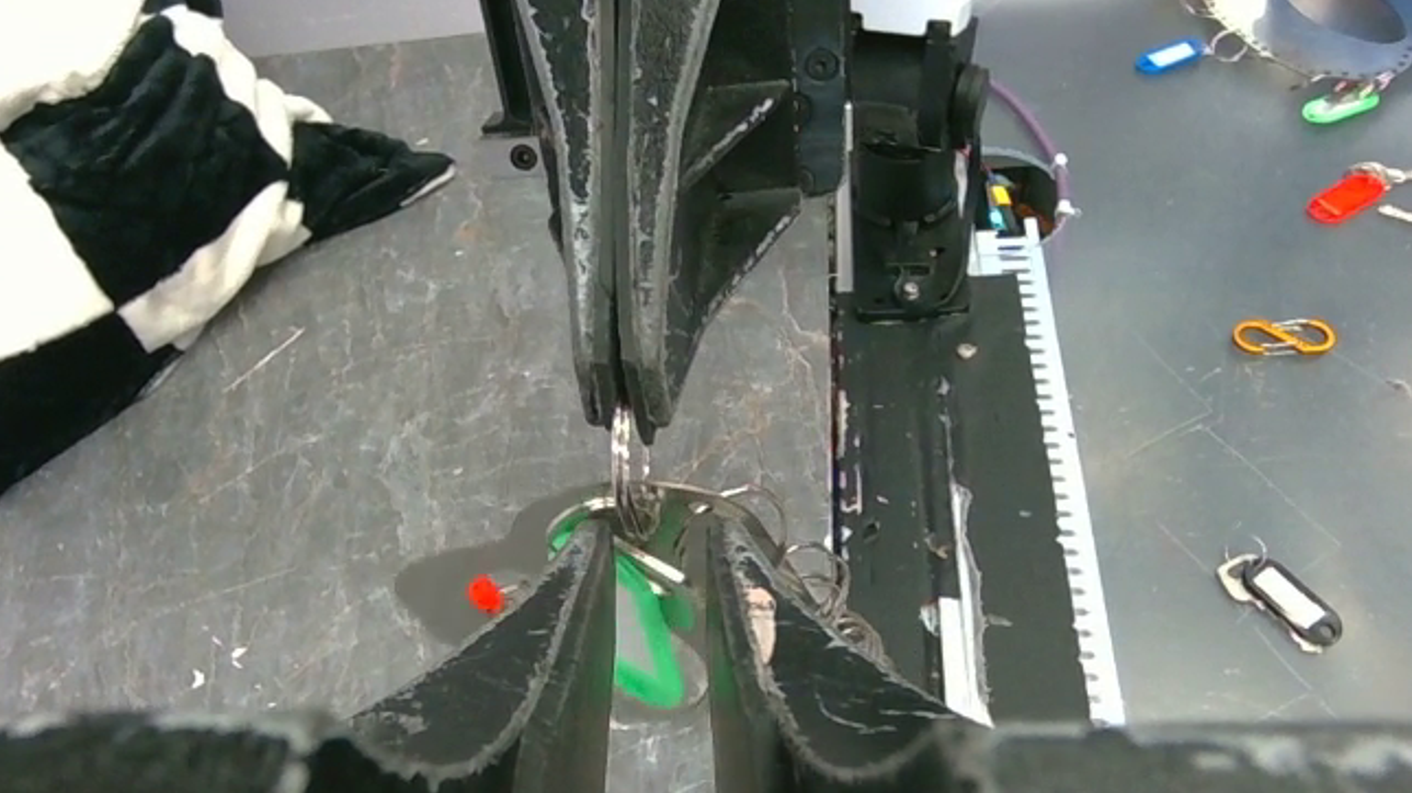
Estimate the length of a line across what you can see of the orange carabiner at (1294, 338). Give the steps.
Real span ≈ 5.4 cm
Edges: (1233, 338), (1336, 338)
Apparent span = 1336 - 1233 = 103 px
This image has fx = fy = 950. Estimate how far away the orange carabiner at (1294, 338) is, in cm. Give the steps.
Distance = focal length × real span / apparent span = 950 × 5.4 / 103 = 49.8 cm
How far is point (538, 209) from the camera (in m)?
0.70
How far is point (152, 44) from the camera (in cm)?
62.1
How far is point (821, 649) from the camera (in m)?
0.09
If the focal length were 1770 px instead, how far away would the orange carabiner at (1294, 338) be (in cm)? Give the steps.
Distance = focal length × real span / apparent span = 1770 × 5.4 / 103 = 92.8 cm
